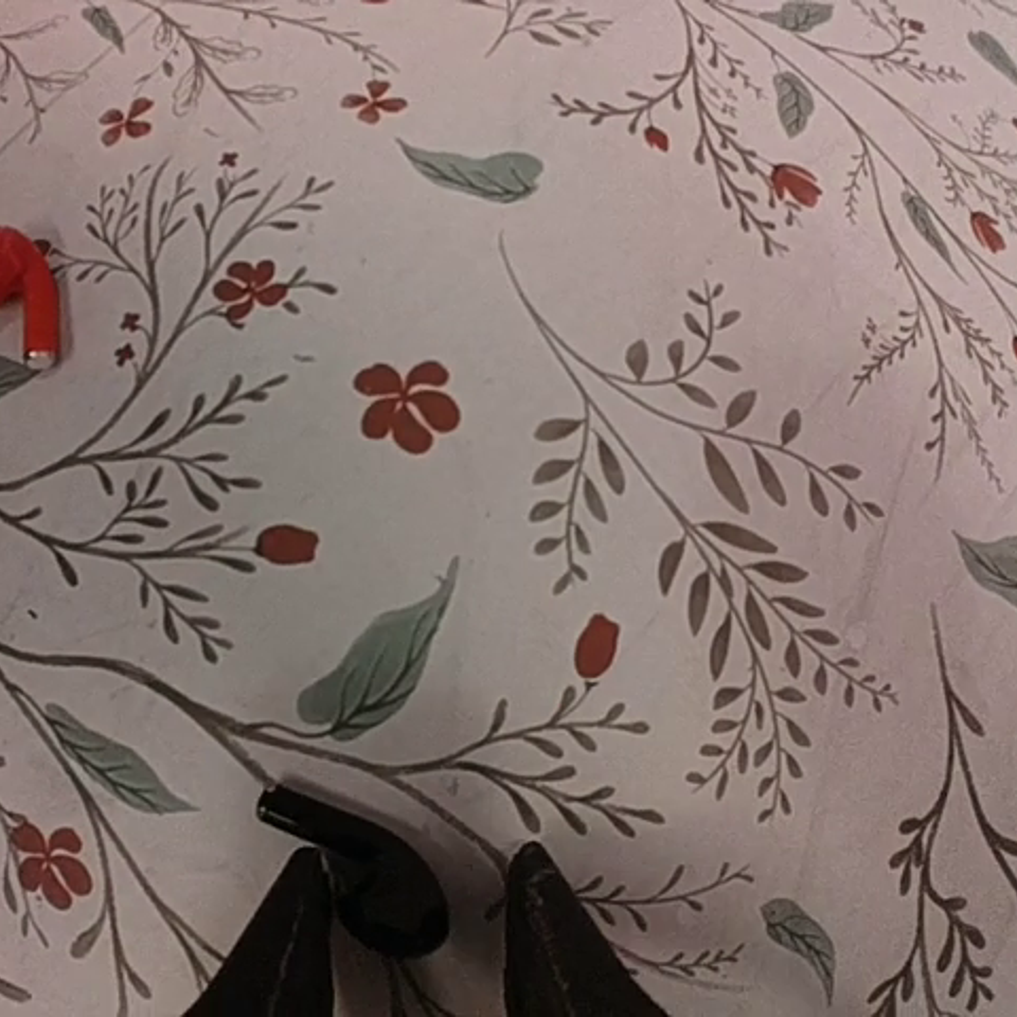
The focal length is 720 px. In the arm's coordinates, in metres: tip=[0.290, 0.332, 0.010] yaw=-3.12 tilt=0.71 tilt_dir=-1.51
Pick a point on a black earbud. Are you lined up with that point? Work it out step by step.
Black earbud: at (363, 865)
Going straight down, the gripper lands at: (417, 870)
Error right in the image ≈ -0.008 m
Error up in the image ≈ 0.000 m
Image right, in the arm's axes = (cos(yaw), sin(yaw)) = (cos(-3.12), sin(-3.12)) = (-1.000, -0.022)
Image up, in the arm's axes = (-sin(yaw), cos(yaw)) = (0.022, -1.000)
Move = error right × image right + error up × image up = -0.008 × (-1.000, -0.022) + 0.000 × (0.022, -1.000) = (0.008, 0.000) m
Goal = tip + move = (0.290, 0.332) + (0.008, 0.000) = (0.298, 0.332) m
Length of the move = √(0.008² + 0.000²) = 0.008 m
Lined up (within 0.02 m)? 0.008 < 0.02, so yes
